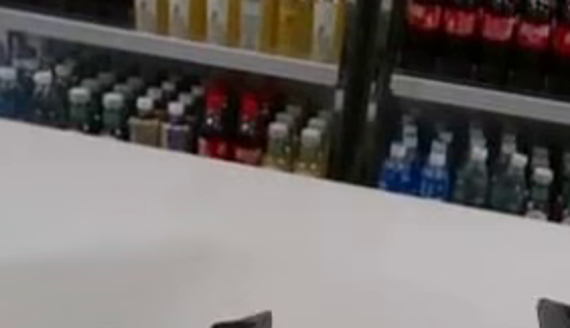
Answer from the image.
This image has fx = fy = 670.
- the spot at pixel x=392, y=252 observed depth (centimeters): 52
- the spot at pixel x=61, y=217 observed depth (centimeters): 53
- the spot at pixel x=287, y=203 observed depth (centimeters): 58
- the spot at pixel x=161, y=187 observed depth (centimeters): 59
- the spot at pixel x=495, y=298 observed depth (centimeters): 47
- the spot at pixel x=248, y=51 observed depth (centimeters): 136
